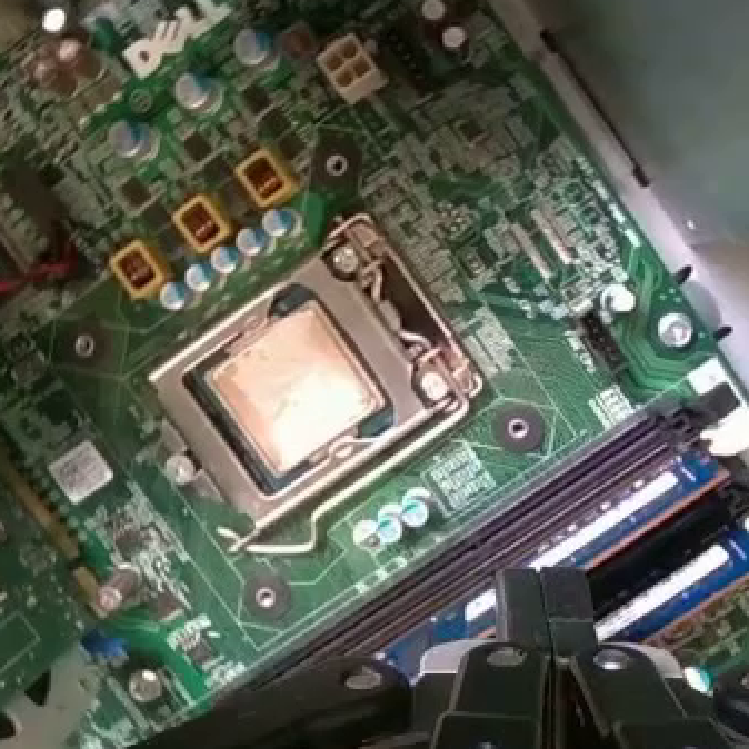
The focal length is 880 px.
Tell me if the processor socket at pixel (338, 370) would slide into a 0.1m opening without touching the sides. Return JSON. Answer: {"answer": true}
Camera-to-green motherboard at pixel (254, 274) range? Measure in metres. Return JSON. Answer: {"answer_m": 0.206}
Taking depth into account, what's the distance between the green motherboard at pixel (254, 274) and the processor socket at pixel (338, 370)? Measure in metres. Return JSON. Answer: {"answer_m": 0.030}
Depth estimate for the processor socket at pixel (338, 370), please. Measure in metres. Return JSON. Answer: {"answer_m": 0.205}
